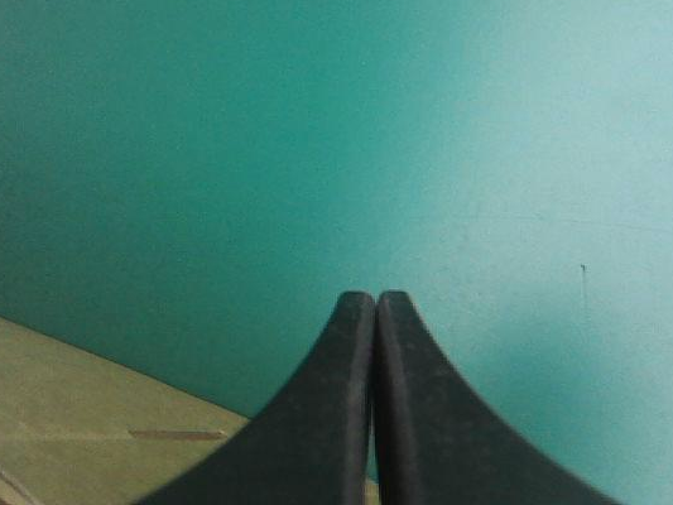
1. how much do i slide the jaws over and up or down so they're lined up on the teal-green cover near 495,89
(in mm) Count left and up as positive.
(-59, +6)
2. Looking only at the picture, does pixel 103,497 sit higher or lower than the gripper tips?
lower
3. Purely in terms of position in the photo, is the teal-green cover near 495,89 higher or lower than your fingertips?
higher
